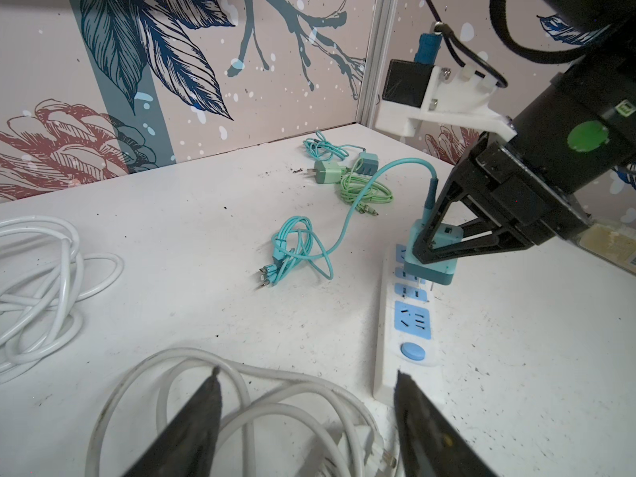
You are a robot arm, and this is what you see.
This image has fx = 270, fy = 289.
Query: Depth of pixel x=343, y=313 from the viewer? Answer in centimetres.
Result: 29.9cm
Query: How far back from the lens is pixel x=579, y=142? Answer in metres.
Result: 0.151m
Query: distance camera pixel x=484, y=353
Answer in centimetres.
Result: 28.4cm
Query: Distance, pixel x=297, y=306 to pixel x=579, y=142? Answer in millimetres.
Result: 250mm
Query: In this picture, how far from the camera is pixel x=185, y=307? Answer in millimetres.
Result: 280mm
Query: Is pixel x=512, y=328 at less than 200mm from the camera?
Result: No
